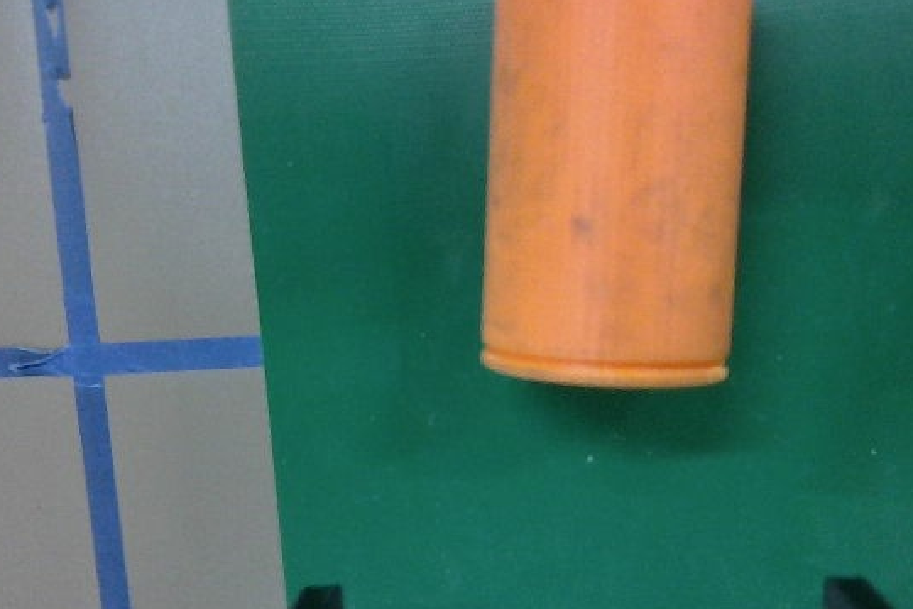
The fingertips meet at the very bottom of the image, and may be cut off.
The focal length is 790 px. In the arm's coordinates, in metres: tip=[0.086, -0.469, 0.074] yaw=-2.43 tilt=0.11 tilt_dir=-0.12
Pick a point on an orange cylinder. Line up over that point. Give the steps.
Orange cylinder: pixel (621, 4)
Where the gripper would land: (578, 584)
Offset right in the image ≈ 0.009 m
Offset up in the image ≈ 0.108 m
Image right, in the arm's axes = (cos(yaw), sin(yaw)) = (cos(-2.43), sin(-2.43)) = (-0.757, -0.653)
Image up, in the arm's axes = (-sin(yaw), cos(yaw)) = (0.653, -0.757)
Move = offset right × image right + offset up × image up = 0.009 × (-0.757, -0.653) + 0.108 × (0.653, -0.757) = (0.064, -0.088) m
Target = tip + move = (0.086, -0.469) + (0.064, -0.088) = (0.150, -0.557) m
Distance to move = √(0.064² + (-0.088)²) = 0.109 m
Lined up already (within 0.02 m)? 0.109 ≥ 0.02, so no
